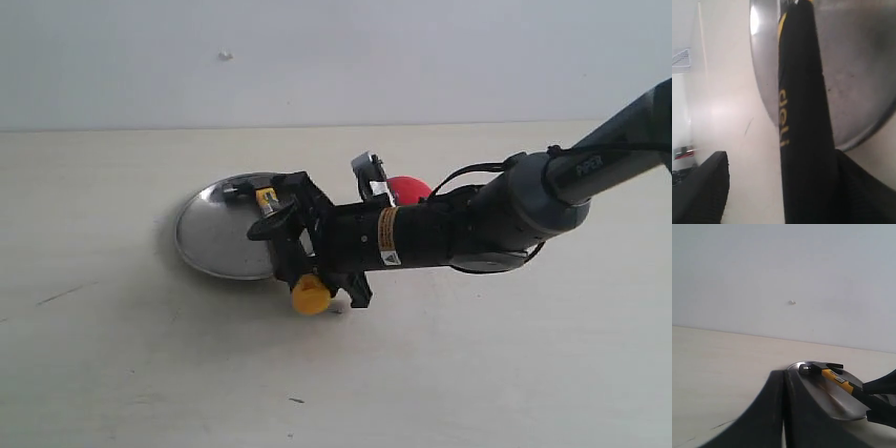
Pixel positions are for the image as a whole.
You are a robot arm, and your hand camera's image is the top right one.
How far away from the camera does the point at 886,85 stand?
112mm

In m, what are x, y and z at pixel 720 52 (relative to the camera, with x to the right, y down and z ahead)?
(-0.138, -0.131, 0.493)

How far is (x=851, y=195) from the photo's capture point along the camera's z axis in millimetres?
89

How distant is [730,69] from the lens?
0.434 metres

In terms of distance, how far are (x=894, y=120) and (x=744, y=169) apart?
333 millimetres

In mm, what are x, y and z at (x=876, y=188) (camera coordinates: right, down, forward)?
(32, 26, 83)

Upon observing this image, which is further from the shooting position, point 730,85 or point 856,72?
point 730,85

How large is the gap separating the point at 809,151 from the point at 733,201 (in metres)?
0.491

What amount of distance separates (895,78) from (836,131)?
0.054m

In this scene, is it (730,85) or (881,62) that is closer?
(881,62)

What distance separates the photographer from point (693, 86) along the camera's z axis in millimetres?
1152

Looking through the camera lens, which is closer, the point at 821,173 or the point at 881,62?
the point at 821,173

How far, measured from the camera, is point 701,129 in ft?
3.430

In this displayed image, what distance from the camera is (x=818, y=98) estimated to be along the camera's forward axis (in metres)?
0.093

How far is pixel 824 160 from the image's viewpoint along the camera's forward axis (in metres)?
0.087

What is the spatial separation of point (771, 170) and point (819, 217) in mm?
213

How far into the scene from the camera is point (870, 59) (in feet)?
0.403
